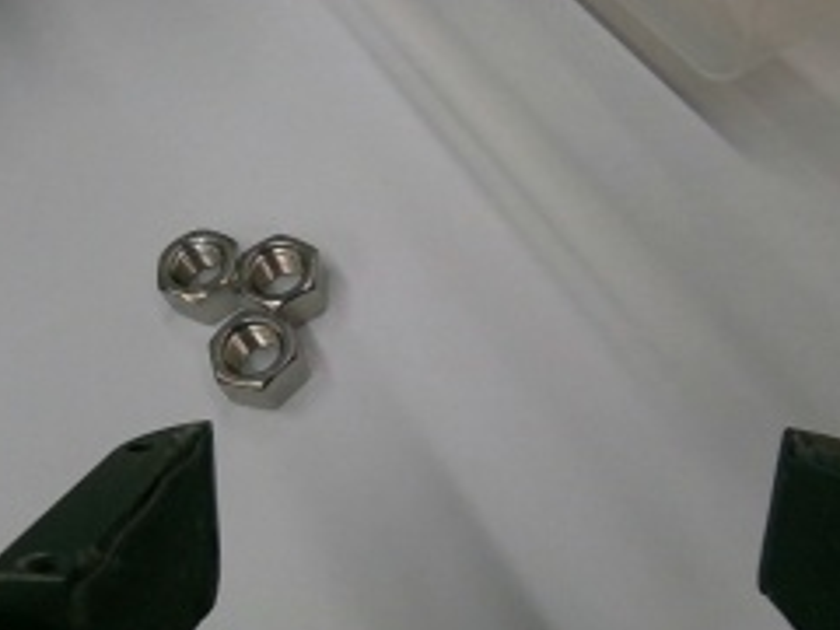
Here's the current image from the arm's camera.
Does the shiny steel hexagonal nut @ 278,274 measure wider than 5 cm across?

no

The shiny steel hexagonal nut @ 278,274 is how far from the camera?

Depth: 20.1 cm.

